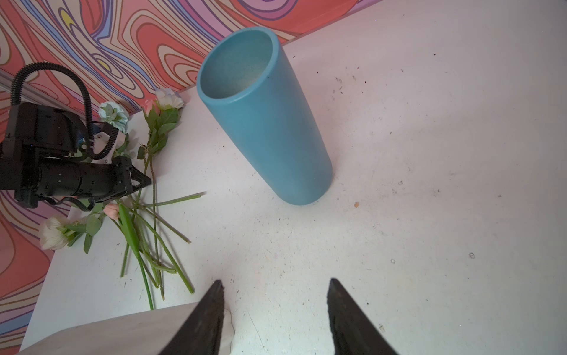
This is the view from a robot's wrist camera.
Pick the nearer of the surface at (215, 322) and the surface at (158, 65).
=> The surface at (215, 322).
Based on this photo, what's the distance between the surface at (215, 322) and the surface at (354, 324)?
=> 1.9 inches.
Depth estimate for the surface at (152, 24), please.
=> 18.5 inches.
